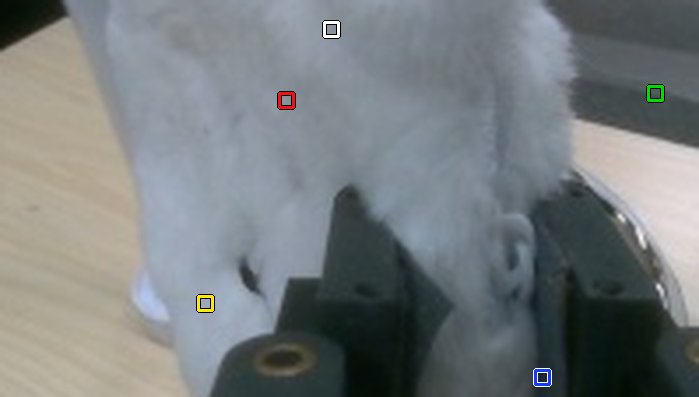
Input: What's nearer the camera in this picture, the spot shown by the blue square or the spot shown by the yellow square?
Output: spot shown by the blue square
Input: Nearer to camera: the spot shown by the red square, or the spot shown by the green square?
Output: spot shown by the red square
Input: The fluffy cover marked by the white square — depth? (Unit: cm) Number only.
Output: 9.0
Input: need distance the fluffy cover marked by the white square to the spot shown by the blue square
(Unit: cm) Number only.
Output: 4.7
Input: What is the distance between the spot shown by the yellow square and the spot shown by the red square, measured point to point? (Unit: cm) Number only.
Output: 6.4
